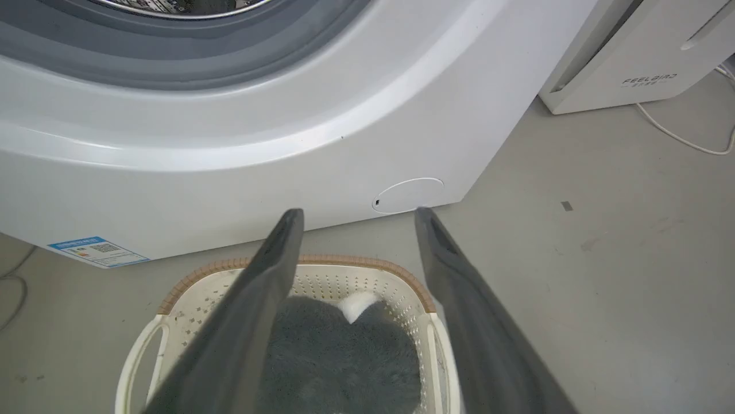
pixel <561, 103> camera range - 0.597 meters
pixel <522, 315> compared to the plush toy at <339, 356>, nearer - The plush toy at <339, 356>
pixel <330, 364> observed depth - 0.308 meters
